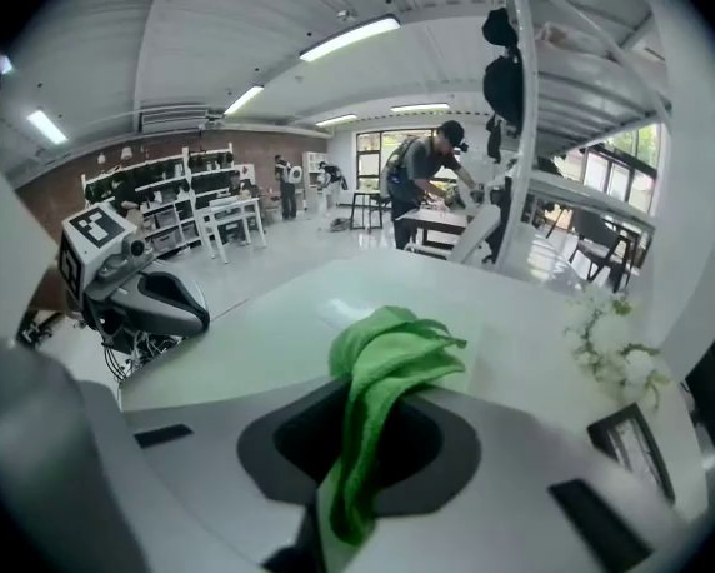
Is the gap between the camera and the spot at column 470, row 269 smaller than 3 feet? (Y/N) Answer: Y
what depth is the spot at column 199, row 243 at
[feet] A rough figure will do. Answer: 11 feet
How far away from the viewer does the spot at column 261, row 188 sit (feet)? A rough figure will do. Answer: 14 feet
